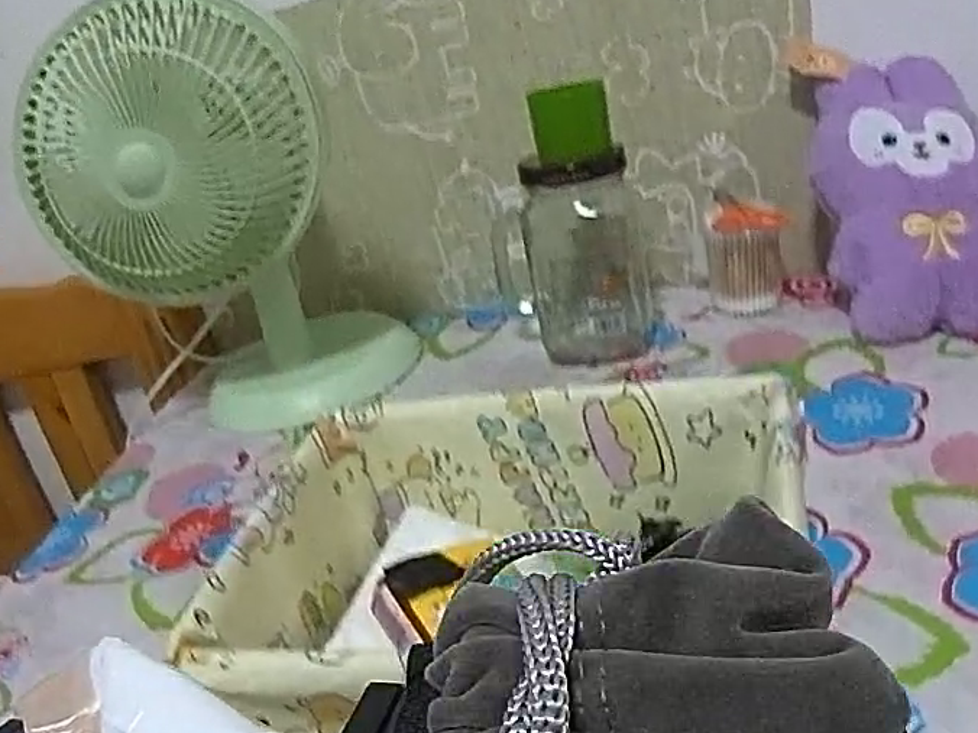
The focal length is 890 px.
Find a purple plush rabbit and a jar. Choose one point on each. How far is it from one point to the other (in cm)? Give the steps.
Purple plush rabbit: at (900, 156), depth ≈ 55.5 cm
Jar: at (570, 255), depth ≈ 56.7 cm
Gap in the image plane ≈ 23.3 cm
Depth gap = 56.7 - 55.5 = 1.2 cm
Distance = sqrt(gap in the image plane^2 + depth gap^2) = sqrt(23.3^2 + 1.2^2) = 23.3 cm
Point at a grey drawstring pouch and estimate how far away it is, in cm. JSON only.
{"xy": [731, 725], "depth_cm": 9.5}
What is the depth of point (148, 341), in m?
0.722
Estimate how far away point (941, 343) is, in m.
0.566
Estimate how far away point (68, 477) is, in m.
0.819
